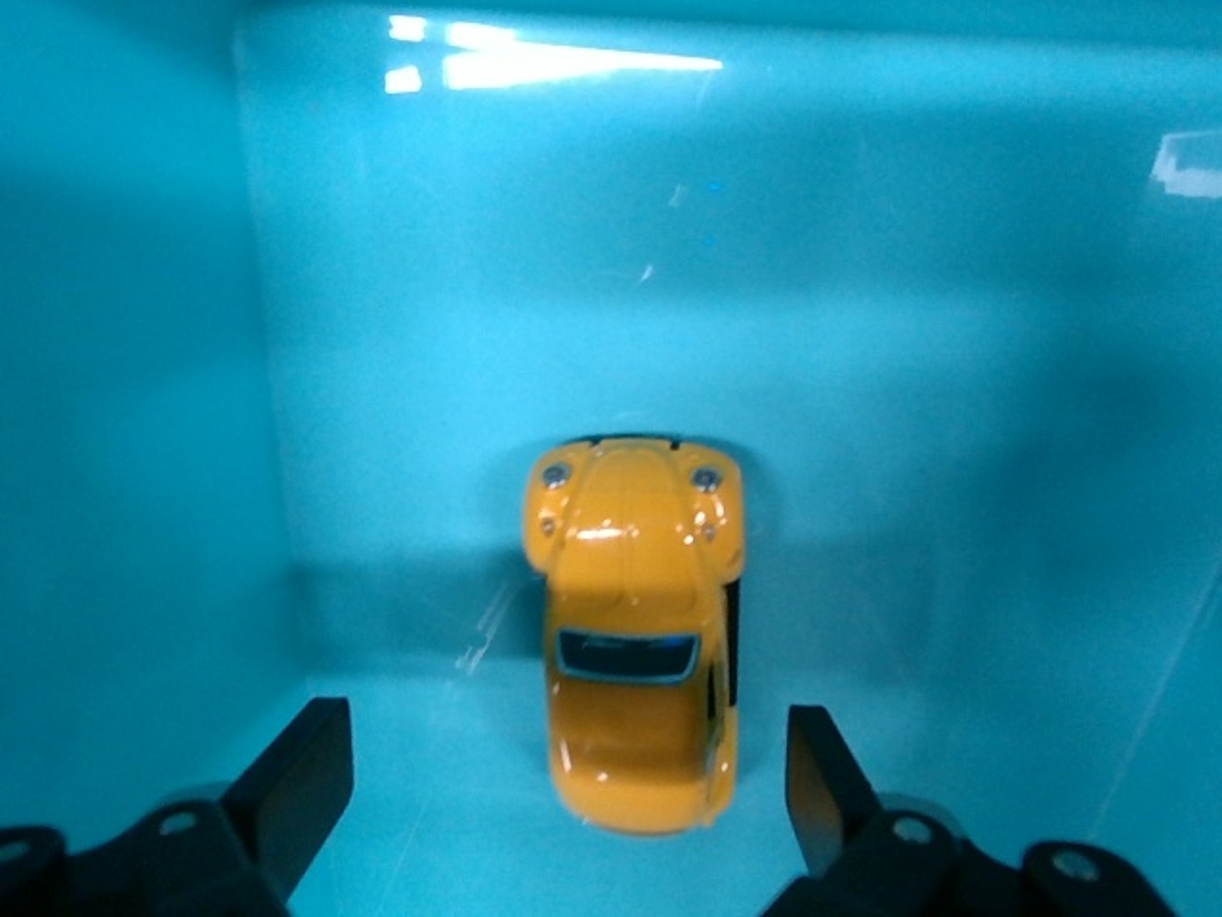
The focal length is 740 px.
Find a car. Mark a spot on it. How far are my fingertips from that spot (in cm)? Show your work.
Where the fingertips would meet: pixel (570, 746), depth ≈ 16.4 cm
Car: pixel (636, 633), depth ≈ 15.5 cm
Ahead = object depth - fingertip depth = 15.5 - 16.4 = -0.9 cm
Right of the fingertips ≈ 1.4 cm
Down from the fingertips ≈ -2.7 cm
Distance = sqrt(ahead^2 + right^2 + down^2) = sqrt((-0.9)^2 + 1.4^2 + (-2.7)^2) = 3.2 cm
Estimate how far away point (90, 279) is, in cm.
12.4
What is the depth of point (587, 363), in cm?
16.5
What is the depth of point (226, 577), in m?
0.166
